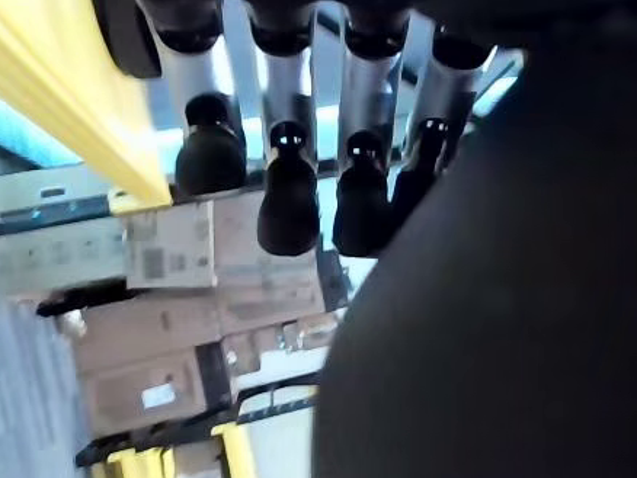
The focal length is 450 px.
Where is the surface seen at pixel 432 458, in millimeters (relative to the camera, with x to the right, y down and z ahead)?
(14, 27, 53)

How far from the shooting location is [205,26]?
98 millimetres

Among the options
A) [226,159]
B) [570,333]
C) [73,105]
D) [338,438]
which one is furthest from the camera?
[73,105]

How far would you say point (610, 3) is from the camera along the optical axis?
0.06 metres

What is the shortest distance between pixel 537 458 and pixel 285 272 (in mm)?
1453

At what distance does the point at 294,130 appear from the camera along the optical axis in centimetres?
12.4

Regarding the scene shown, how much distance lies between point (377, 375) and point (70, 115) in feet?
1.15

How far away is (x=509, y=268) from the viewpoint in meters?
0.05

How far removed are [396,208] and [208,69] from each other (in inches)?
2.20

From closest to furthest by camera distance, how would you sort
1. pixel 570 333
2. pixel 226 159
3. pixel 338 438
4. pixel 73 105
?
pixel 570 333
pixel 338 438
pixel 226 159
pixel 73 105

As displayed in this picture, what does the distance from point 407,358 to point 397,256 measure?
1.6cm

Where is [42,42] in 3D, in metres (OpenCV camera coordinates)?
(-0.174, -0.122, 0.302)

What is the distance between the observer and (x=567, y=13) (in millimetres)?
60

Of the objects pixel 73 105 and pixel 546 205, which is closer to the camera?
pixel 546 205

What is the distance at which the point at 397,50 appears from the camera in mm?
112

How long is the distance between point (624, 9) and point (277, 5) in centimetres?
5.1

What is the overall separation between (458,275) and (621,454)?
0.084 feet

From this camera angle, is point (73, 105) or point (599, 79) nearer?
point (599, 79)

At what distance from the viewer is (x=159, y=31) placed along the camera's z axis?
0.337 feet

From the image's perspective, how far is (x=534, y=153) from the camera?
58 mm

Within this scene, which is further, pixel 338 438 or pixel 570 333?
pixel 338 438

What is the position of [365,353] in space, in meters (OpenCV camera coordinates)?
(0.007, 0.017, 0.065)

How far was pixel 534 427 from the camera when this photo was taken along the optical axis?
4.6 centimetres
